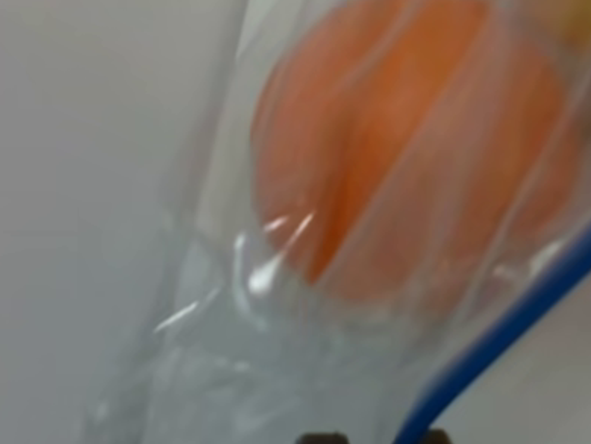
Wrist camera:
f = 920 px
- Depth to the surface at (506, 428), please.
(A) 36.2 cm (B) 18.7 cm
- B
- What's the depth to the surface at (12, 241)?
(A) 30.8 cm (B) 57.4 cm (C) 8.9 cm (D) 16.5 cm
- A
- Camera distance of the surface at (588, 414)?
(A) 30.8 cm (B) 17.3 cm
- B
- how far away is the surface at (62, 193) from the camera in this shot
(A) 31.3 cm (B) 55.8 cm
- A
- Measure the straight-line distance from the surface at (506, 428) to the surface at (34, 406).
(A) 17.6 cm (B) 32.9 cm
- A
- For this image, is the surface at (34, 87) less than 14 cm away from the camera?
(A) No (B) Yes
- A
